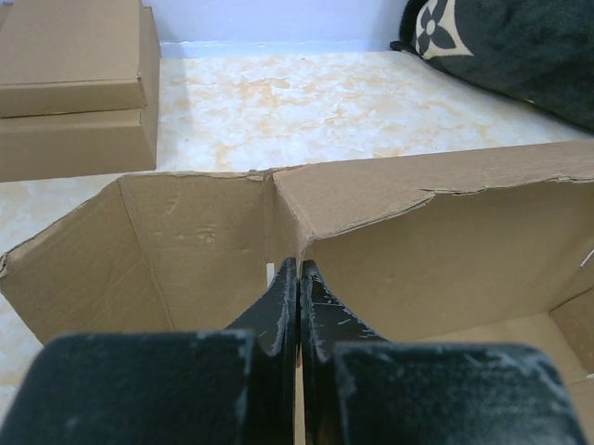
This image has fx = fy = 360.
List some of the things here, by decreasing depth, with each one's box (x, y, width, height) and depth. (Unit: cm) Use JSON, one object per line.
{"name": "black pillow", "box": [391, 0, 203, 131], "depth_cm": 44.0}
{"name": "closed cardboard box", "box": [0, 8, 160, 173], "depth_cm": 34.9}
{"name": "closed cardboard box", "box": [0, 0, 150, 117], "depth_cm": 34.6}

